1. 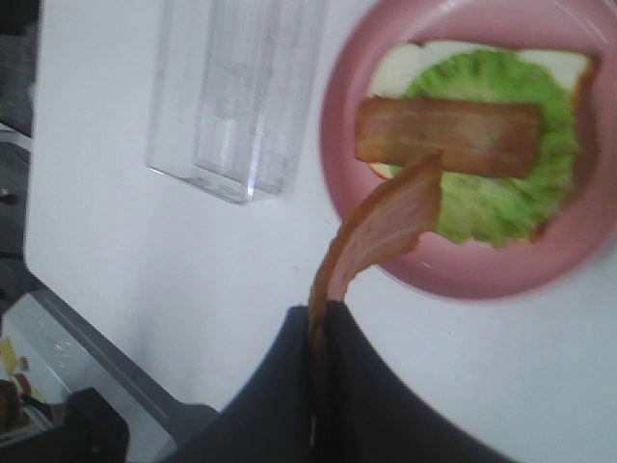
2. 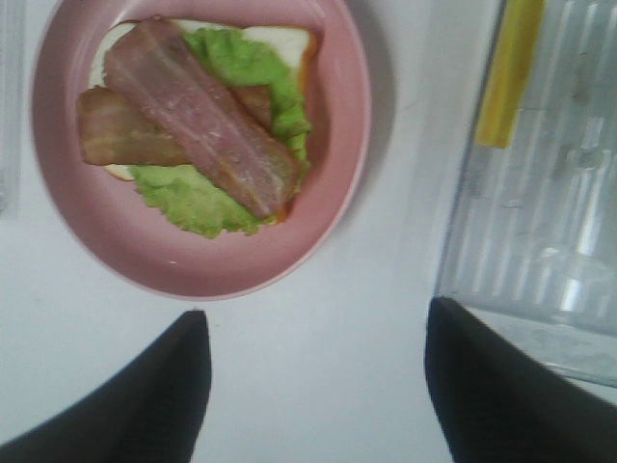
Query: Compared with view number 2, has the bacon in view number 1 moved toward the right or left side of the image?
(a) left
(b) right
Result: (b)
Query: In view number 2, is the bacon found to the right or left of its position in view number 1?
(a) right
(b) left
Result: (b)
